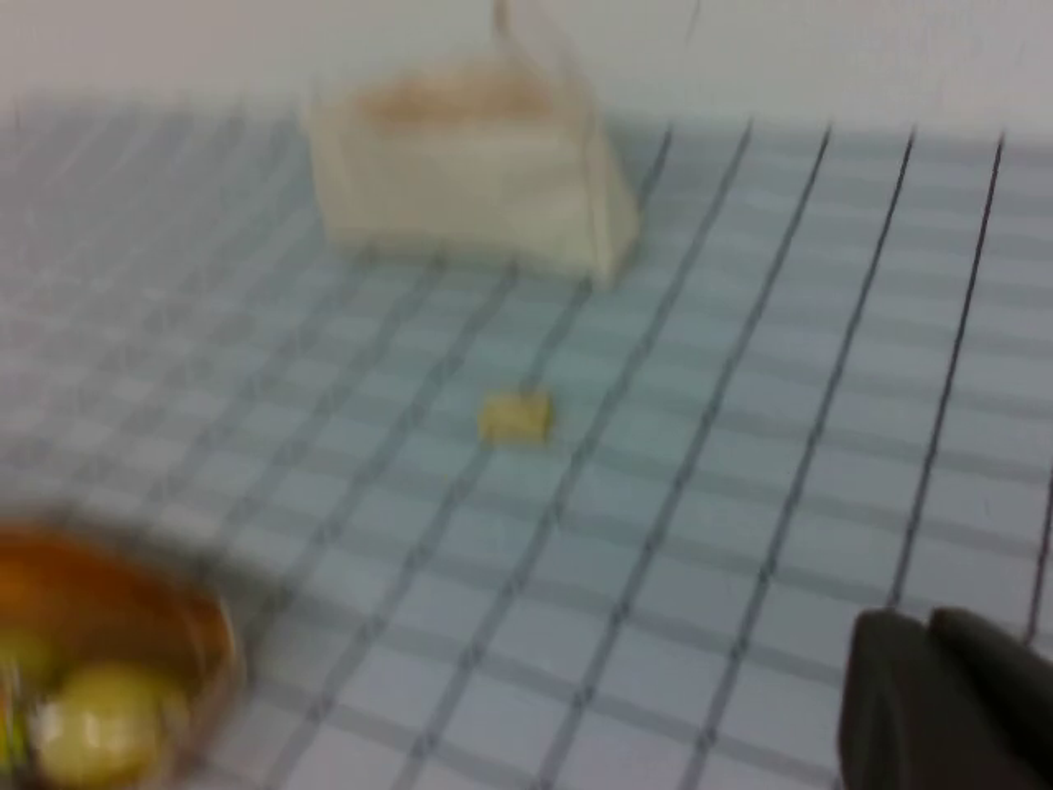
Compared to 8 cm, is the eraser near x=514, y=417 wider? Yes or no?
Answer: no
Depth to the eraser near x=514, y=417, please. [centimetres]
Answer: 50.1
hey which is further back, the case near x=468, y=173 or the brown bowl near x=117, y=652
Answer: case
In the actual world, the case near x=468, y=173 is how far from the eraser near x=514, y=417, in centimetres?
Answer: 13.8
